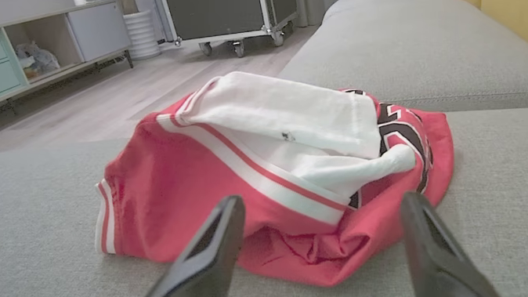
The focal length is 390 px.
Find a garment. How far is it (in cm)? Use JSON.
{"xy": [307, 149], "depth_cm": 23.3}
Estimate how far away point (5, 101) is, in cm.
236.2
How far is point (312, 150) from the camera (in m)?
0.234
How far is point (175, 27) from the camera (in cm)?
273.6
